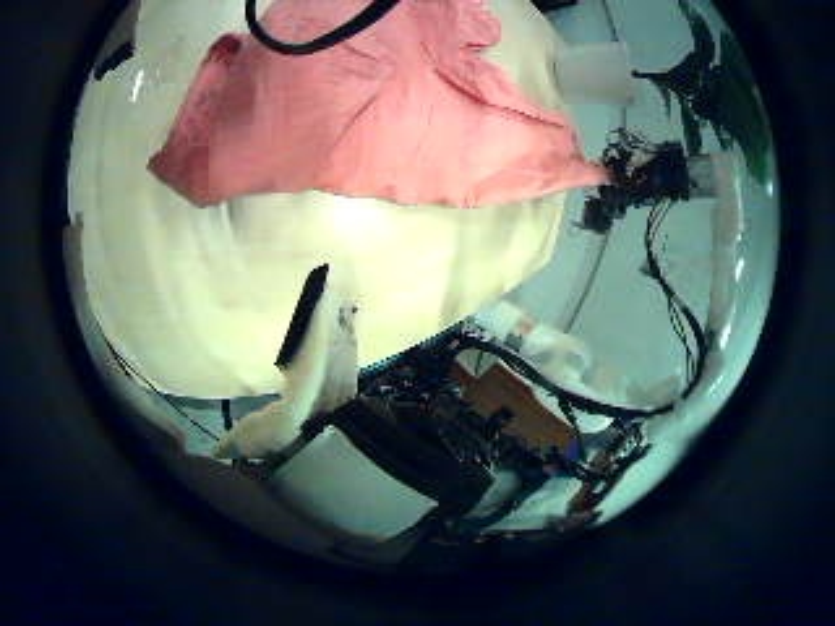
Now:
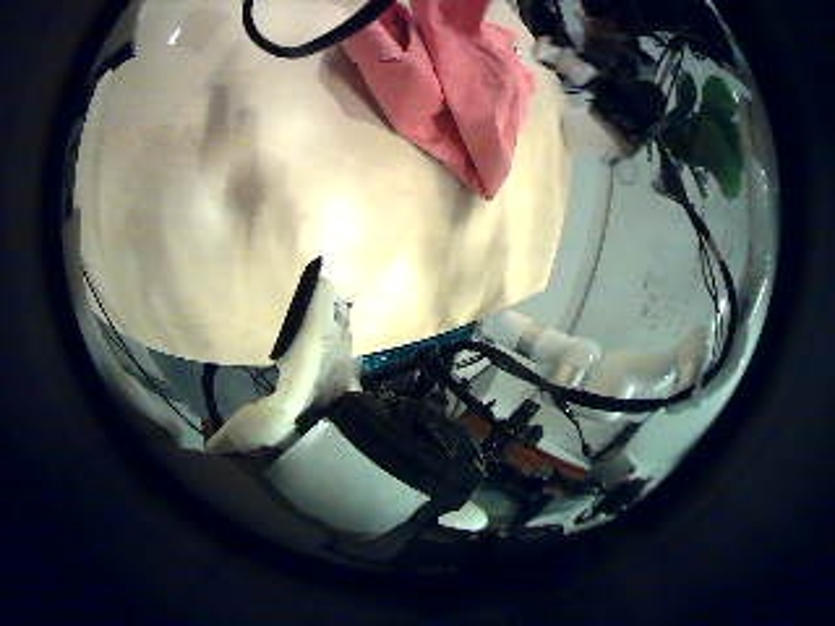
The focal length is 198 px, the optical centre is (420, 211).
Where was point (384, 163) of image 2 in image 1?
[270, 233]
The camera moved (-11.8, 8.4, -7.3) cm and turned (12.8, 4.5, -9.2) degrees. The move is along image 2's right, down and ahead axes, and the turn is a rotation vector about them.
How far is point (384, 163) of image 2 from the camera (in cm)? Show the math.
Match in image 1: (270, 233)
Lens distortion: too large to triangulate
Depth by eye ≈ 21.3 cm
